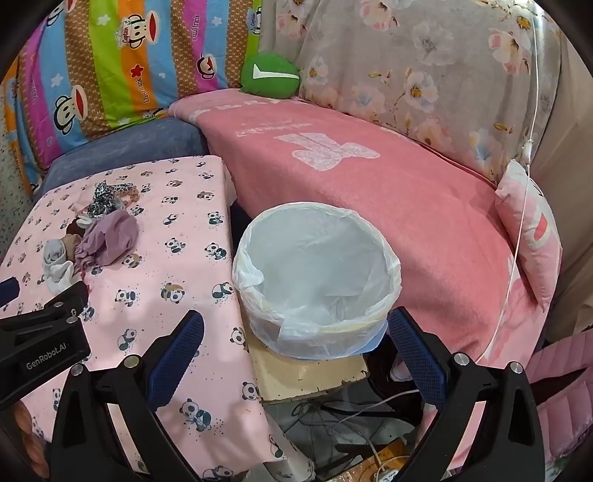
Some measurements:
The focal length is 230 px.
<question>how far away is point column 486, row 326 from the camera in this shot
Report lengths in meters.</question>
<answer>Approx. 0.260 m.</answer>
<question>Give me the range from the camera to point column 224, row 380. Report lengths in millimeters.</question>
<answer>Approx. 203 mm.</answer>
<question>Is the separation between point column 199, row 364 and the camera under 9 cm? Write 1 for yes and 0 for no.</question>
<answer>0</answer>
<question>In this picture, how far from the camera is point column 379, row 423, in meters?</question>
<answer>Approx. 0.726 m.</answer>
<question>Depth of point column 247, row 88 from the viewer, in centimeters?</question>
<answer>Approx. 105.2 cm.</answer>
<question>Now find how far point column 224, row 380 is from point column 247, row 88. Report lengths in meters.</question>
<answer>Approx. 1.368 m.</answer>
